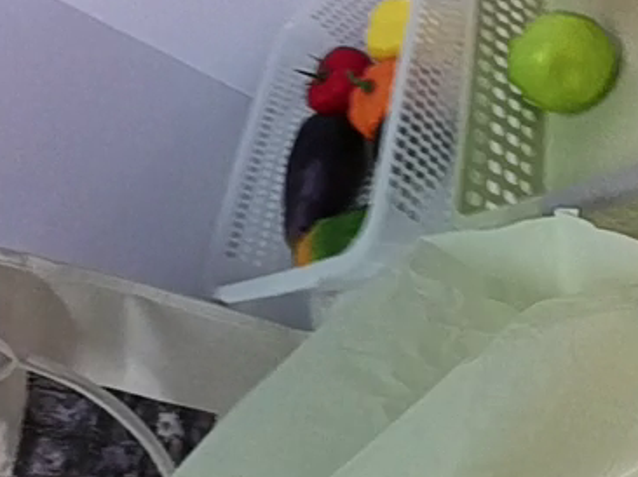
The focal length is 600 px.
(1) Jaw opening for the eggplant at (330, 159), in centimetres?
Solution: 7.2 centimetres
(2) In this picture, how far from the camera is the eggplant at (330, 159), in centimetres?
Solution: 55.9 centimetres
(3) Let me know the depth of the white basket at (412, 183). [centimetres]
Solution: 40.1 centimetres
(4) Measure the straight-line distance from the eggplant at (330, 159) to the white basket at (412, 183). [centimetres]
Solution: 17.5 centimetres
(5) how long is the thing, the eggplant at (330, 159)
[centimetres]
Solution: 11.8 centimetres
